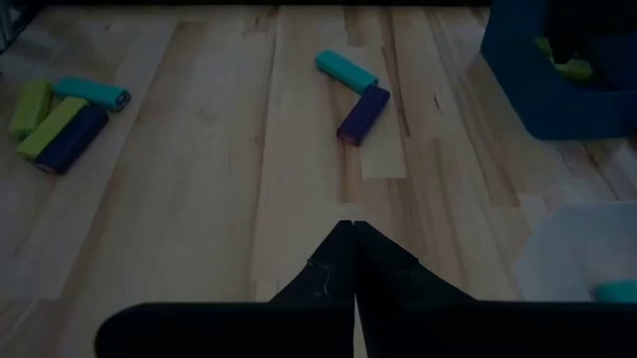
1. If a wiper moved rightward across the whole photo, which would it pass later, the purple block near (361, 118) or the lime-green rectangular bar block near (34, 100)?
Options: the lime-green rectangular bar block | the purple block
the purple block
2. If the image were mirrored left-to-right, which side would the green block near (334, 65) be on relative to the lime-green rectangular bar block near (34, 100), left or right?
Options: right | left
left
